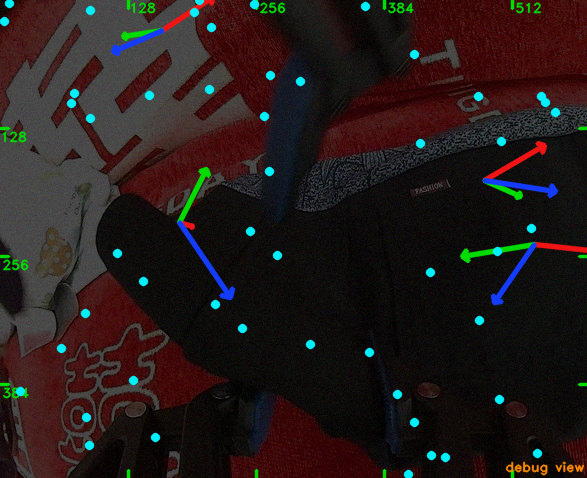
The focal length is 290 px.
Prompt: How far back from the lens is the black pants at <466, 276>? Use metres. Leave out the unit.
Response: 0.150

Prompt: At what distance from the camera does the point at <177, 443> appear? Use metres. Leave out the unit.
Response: 0.064

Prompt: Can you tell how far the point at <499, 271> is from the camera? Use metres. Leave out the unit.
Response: 0.142

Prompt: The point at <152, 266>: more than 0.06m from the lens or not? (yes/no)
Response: Yes

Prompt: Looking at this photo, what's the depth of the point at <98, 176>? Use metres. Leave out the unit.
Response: 0.299

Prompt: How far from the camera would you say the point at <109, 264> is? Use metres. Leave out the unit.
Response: 0.082

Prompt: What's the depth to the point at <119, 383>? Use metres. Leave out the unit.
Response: 0.205

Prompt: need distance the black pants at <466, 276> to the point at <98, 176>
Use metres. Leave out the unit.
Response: 0.386

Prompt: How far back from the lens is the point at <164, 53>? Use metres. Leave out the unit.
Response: 0.244

